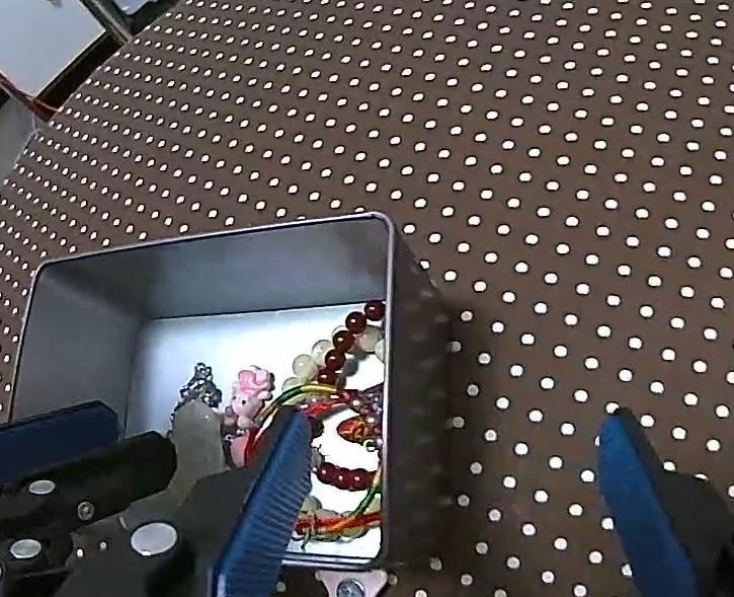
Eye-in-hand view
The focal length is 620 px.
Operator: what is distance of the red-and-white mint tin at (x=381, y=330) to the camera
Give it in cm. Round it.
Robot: no red-and-white mint tin in view
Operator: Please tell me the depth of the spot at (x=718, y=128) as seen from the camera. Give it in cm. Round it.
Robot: 21 centimetres
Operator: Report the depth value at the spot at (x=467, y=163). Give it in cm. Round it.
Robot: 25 centimetres
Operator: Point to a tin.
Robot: (x=414, y=374)
